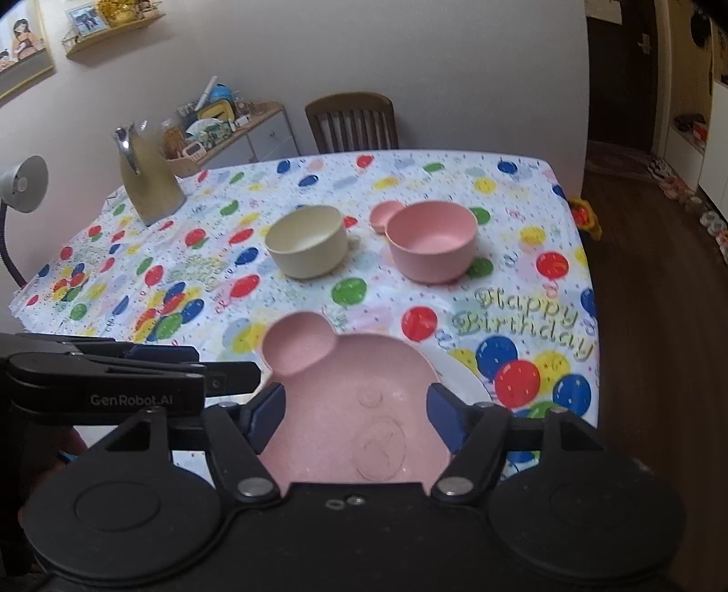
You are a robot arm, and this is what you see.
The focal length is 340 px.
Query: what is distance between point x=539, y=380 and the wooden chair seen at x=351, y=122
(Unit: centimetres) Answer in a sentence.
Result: The segment joining point x=539, y=380 and the wooden chair seen at x=351, y=122 has a length of 132.4 centimeters.
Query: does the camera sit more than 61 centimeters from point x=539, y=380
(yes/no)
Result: No
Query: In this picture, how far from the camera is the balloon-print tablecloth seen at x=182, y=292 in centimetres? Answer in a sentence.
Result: Relative to the camera, the balloon-print tablecloth seen at x=182, y=292 sits at a depth of 51.3 centimeters.
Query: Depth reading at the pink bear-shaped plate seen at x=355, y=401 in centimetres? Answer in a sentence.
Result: The distance from the camera to the pink bear-shaped plate seen at x=355, y=401 is 28.5 centimeters.
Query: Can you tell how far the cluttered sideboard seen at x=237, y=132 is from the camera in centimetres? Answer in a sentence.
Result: Judging by eye, the cluttered sideboard seen at x=237, y=132 is 113.5 centimeters from the camera.
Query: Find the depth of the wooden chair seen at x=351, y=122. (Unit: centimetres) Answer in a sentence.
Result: The range from the camera to the wooden chair seen at x=351, y=122 is 127.4 centimeters.
